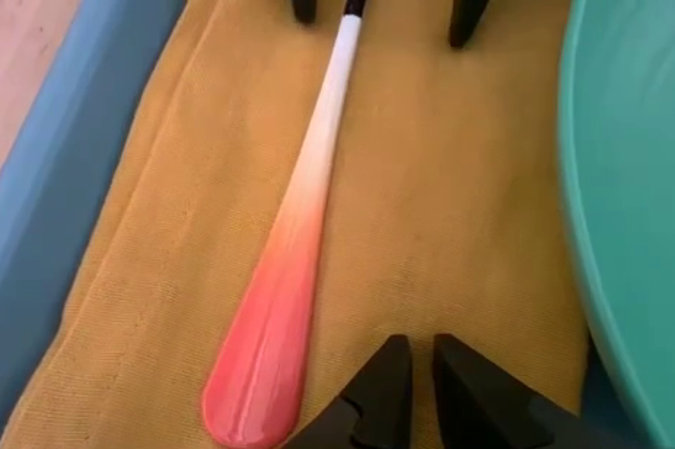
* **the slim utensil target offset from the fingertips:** Left: 36 millimetres / down: 5 millimetres / back: 15 millimetres
